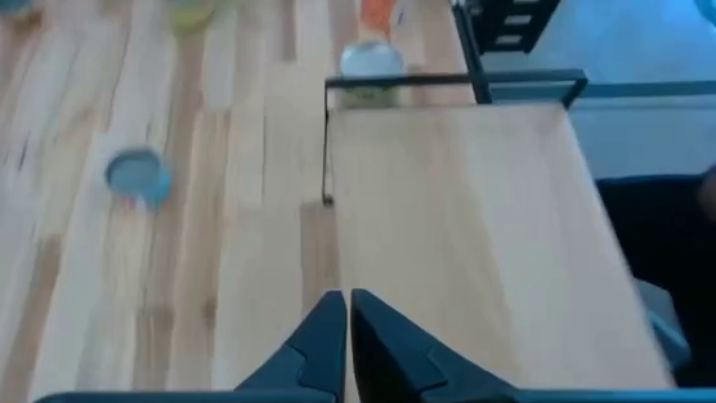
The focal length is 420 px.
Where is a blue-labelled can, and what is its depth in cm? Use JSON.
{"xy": [139, 179], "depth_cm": 47.1}
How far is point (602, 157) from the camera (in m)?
1.301
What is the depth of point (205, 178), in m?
0.499
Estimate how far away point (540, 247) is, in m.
0.294
